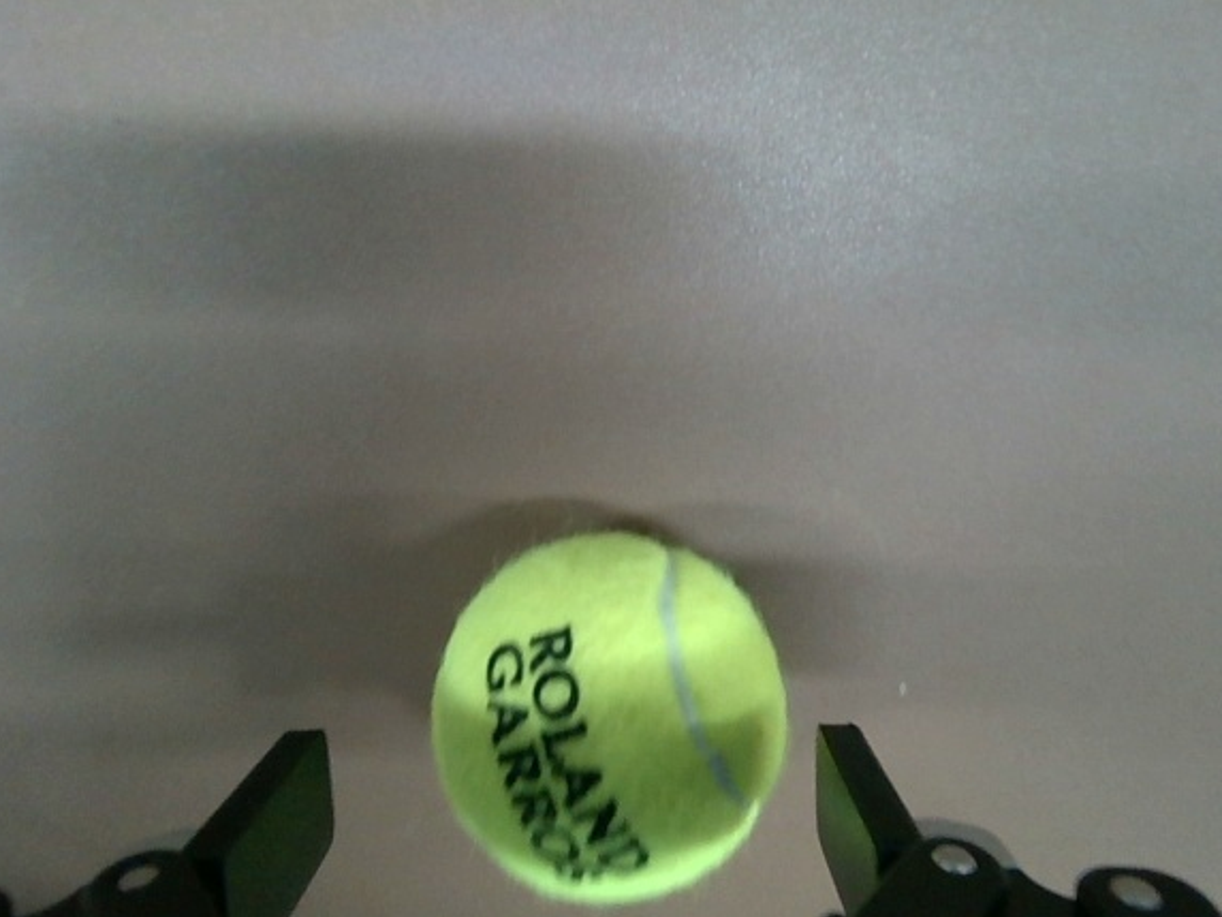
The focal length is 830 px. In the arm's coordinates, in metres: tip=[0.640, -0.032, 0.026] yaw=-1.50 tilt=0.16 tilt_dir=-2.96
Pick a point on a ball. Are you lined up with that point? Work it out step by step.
Ball: at (607, 712)
Where the gripper would land: (574, 744)
Offset right in the image ≈ 0.007 m
Offset up in the image ≈ 0.025 m
Image right, in the arm's axes = (cos(yaw), sin(yaw)) = (cos(-1.50), sin(-1.50)) = (0.071, -0.997)
Image up, in the arm's axes = (-sin(yaw), cos(yaw)) = (0.997, 0.071)
Move = offset right * image right + offset up * image up = 0.007 * (0.071, -0.997) + 0.025 * (0.997, 0.071) = (0.025, -0.005) m
Target = tip + move = (0.640, -0.032) + (0.025, -0.005) = (0.665, -0.037) m
Length of the move = sqrt(0.025^2 + (-0.005)^2) = 0.025 m
Lined up (within 0.02 m)? 0.025 >= 0.02, so no
